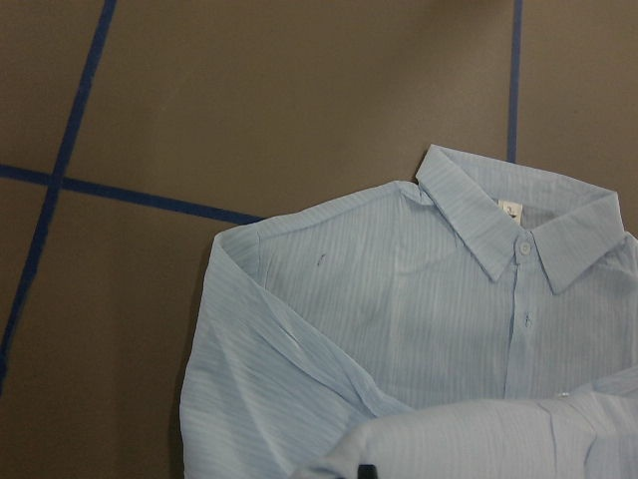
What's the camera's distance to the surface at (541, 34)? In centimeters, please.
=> 50.6 centimeters
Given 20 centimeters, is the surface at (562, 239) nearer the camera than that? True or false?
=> false
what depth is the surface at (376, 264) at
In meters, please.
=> 0.407 meters
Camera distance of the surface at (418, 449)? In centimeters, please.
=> 22.8 centimeters
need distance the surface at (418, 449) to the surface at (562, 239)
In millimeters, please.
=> 311 millimeters
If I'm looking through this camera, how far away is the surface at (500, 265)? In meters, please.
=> 0.433 meters
